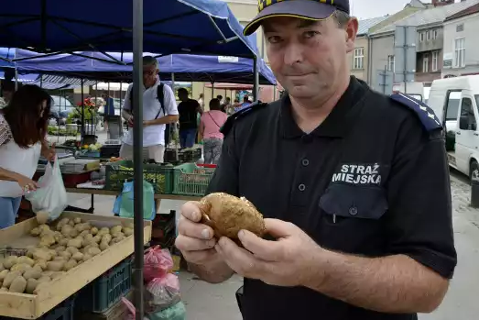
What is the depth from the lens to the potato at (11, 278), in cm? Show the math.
Edge pixels: (18, 270), (2, 287)
True size parallel to the image plane: about 14.2 cm
Size in pixels = sqrt((18 - 2)^2 + (287 - 270)^2) = 23 px
Focal length: about 470 px
Distance = focal length * true size / size in pixels = 470 * 14.2 / 23 = 290.2 cm
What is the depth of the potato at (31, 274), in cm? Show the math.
Edge pixels: (22, 273), (42, 273)
True size parallel to the image plane: about 12.8 cm
Size in pixels = 42 - 22 = 20 px
Distance = focal length * true size / size in pixels = 470 * 12.8 / 20 = 300.8 cm
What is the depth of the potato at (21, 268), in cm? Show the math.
Edge pixels: (10, 269), (32, 267)
True size parallel to the image plane: about 14.7 cm
Size in pixels = sqrt((32 - 10)^2 + (269 - 267)^2) = 22 px
Distance = focal length * true size / size in pixels = 470 * 14.7 / 22 = 314.0 cm
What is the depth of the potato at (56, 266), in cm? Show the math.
Edge pixels: (47, 265), (64, 265)
True size parallel to the image plane: about 12.1 cm
Size in pixels = 64 - 47 = 17 px
Distance = focal length * true size / size in pixels = 470 * 12.1 / 17 = 334.5 cm
